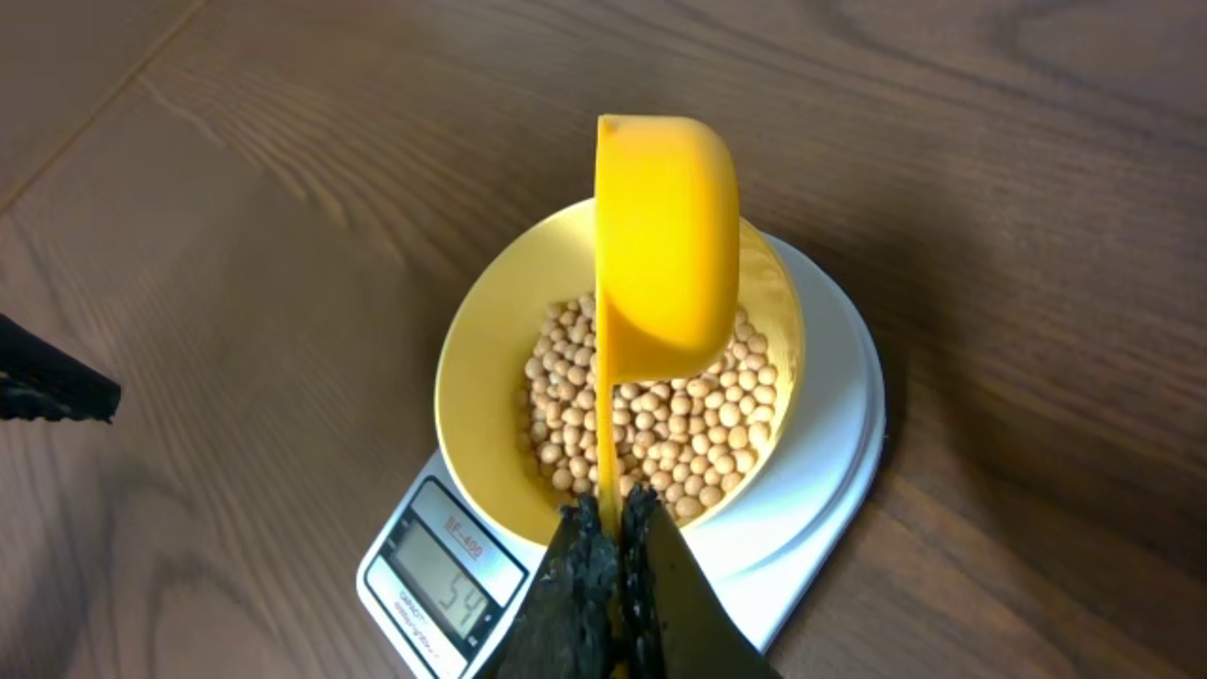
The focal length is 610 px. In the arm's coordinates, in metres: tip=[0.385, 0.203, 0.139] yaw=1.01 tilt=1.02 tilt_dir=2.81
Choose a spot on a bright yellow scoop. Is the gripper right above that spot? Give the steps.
Bright yellow scoop: at (664, 166)
Going straight down, the gripper lands at: (734, 637)
Error right in the image ≈ 0.018 m (measured in the arm's xy plane; from this camera angle, the point appears left of the landing spot)
Error up in the image ≈ 0.068 m
Image right, in the arm's axes = (cos(yaw), sin(yaw)) = (cos(1.01), sin(1.01)) = (0.532, 0.847)
Image up, in the arm's axes = (-sin(yaw), cos(yaw)) = (-0.847, 0.532)
Move = error right × image right + error up × image up = 0.018 × (0.532, 0.847) + 0.068 × (-0.847, 0.532) = (-0.048, 0.051) m
New position = tip + move = (0.385, 0.203) + (-0.048, 0.051) = (0.337, 0.254) m
Distance to move = √((-0.048)² + 0.051²) = 0.070 m
Lined up (within 0.02 m)? 0.070 ≥ 0.02, so no
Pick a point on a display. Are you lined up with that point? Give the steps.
Display: at (434, 572)
Going straight down, the gripper lands at: (734, 637)
Error right in the image ≈ -0.120 m
Error up in the image ≈ 0.027 m
Image right, in the arm's axes = (cos(yaw), sin(yaw)) = (cos(1.01), sin(1.01)) = (0.532, 0.847)
Image up, in the arm's axes = (-sin(yaw), cos(yaw)) = (-0.847, 0.532)
Move = error right × image right + error up × image up = -0.120 × (0.532, 0.847) + 0.027 × (-0.847, 0.532) = (-0.087, -0.087) m
New position = tip + move = (0.385, 0.203) + (-0.087, -0.087) = (0.298, 0.116) m
Distance to move = √((-0.087)² + (-0.087)²) = 0.123 m
Lined up (within 0.02 m)? 0.123 ≥ 0.02, so no
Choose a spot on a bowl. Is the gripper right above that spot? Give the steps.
Bowl: at (542, 272)
Going straight down, the gripper lands at: (734, 637)
Error right in the image ≈ -0.048 m
Error up in the image ≈ 0.118 m
Image right, in the arm's axes = (cos(yaw), sin(yaw)) = (cos(1.01), sin(1.01)) = (0.532, 0.847)
Image up, in the arm's axes = (-sin(yaw), cos(yaw)) = (-0.847, 0.532)
Move = error right × image right + error up × image up = -0.048 × (0.532, 0.847) + 0.118 × (-0.847, 0.532) = (-0.125, 0.022) m
New position = tip + move = (0.385, 0.203) + (-0.125, 0.022) = (0.260, 0.225) m
Distance to move = √((-0.125)² + 0.022²) = 0.127 m
Lined up (within 0.02 m)? 0.127 ≥ 0.02, so no
